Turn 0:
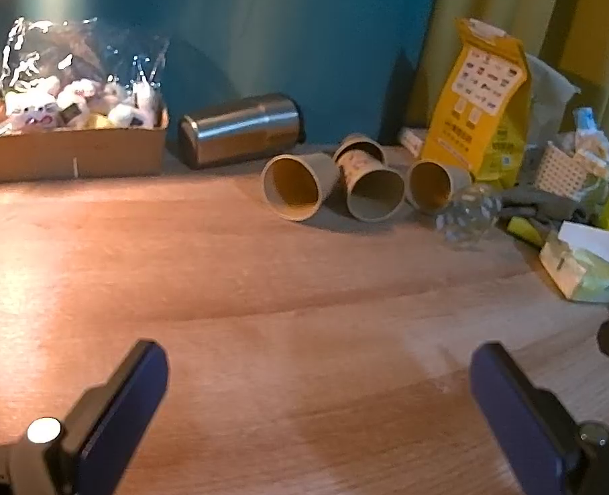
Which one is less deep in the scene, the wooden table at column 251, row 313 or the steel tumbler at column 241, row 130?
the wooden table
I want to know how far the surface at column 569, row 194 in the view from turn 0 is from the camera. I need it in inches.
about 21.1 in
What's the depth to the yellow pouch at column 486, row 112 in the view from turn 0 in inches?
about 20.8 in
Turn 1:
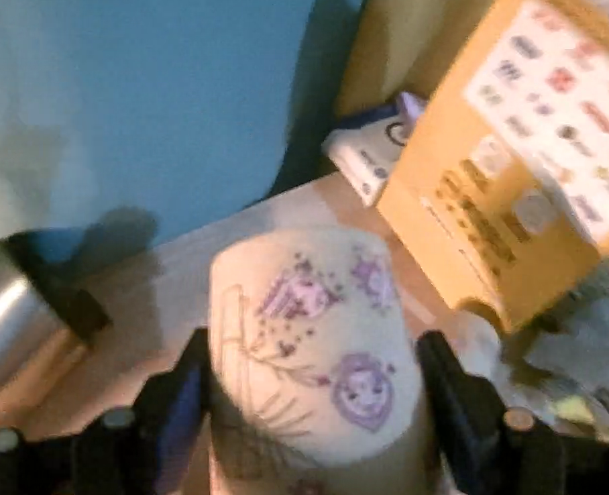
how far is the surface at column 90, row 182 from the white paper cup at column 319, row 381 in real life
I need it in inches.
about 8.1 in
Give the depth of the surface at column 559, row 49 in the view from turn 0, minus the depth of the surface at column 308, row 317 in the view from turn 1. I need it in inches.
22.1 in
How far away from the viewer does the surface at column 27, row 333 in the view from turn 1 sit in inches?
about 6.8 in
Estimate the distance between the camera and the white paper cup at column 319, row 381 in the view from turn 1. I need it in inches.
about 3.4 in
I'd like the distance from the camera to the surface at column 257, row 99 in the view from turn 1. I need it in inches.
about 10.3 in
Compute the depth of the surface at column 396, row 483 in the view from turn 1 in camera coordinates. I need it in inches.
about 3.0 in
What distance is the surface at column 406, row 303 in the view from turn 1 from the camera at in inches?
about 12.4 in
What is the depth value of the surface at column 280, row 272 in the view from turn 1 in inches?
about 3.9 in
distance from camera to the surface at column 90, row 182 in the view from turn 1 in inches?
about 8.9 in
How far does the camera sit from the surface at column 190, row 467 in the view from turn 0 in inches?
about 8.7 in
